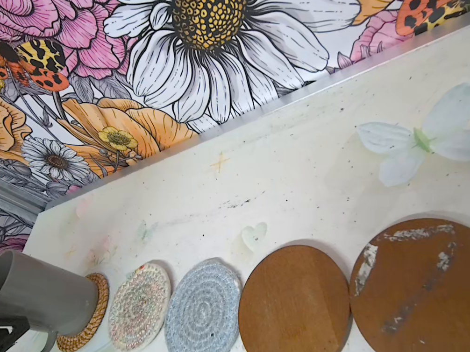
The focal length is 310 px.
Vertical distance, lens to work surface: 26.4 cm
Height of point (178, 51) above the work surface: 10.7 cm
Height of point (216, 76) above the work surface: 5.4 cm
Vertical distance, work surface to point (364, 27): 2.1 cm
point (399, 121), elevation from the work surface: 0.0 cm
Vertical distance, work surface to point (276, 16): 8.2 cm
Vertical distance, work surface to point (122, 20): 16.9 cm
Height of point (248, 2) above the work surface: 11.1 cm
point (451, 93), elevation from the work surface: 0.0 cm
